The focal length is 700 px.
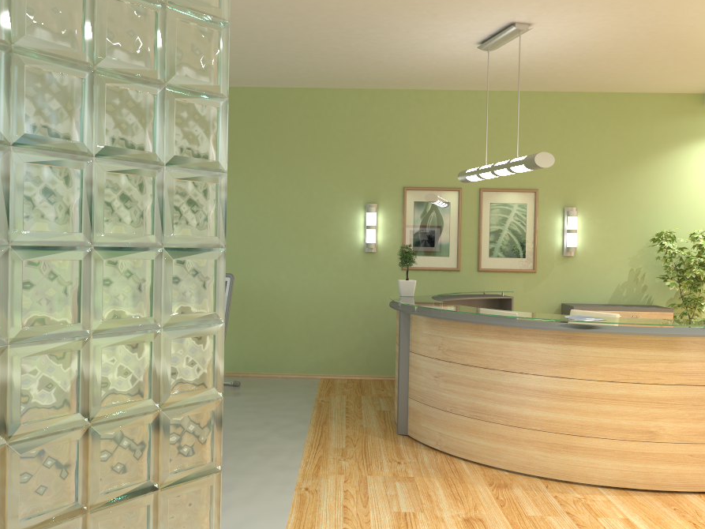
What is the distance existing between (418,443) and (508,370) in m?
1.15

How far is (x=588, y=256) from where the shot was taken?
27.7 ft

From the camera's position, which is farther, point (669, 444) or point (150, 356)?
point (669, 444)

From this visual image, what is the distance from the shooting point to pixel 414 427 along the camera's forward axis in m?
5.86

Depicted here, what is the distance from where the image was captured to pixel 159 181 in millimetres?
1696

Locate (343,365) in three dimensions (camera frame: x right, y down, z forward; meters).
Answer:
(-0.11, 1.22, 8.47)

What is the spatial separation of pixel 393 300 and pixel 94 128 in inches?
189

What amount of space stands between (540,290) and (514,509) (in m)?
4.43

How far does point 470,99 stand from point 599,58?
1780mm

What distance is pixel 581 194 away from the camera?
843 cm

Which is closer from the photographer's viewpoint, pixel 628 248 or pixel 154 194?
pixel 154 194

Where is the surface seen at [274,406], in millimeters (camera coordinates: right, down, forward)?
(-779, 1409, 6964)

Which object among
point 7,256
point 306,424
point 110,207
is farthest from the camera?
point 306,424

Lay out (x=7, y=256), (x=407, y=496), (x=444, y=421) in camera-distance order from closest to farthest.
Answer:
(x=7, y=256) → (x=407, y=496) → (x=444, y=421)

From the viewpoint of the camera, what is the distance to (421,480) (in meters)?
4.88

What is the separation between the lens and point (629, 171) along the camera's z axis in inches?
332

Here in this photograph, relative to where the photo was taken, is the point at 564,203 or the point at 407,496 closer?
the point at 407,496

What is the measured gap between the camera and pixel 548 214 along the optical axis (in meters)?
8.43

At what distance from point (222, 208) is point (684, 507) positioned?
13.1ft

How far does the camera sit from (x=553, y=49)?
6.63 metres

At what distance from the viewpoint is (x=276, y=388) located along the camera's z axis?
784 centimetres

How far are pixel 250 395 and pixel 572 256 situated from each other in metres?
4.13

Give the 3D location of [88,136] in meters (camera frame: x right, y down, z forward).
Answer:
(-0.59, -0.29, 1.54)
